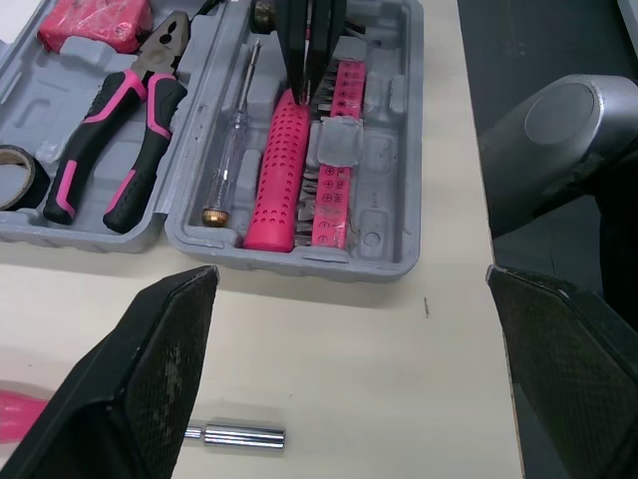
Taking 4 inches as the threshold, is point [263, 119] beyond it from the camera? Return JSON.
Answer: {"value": true}
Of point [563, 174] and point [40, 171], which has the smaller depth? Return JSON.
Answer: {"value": "point [40, 171]"}
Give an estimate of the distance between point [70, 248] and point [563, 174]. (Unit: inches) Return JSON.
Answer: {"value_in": 14.1}
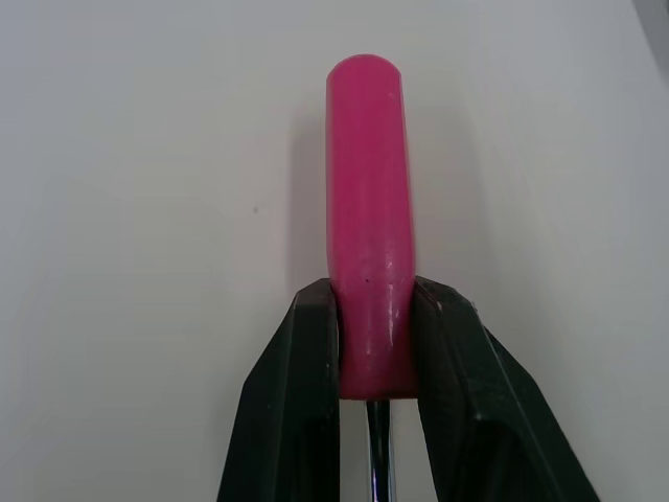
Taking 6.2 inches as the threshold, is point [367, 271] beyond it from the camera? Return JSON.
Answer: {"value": false}
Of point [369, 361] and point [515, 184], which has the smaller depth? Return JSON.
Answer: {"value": "point [369, 361]"}
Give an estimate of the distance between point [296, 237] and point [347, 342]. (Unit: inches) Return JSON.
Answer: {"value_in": 1.7}
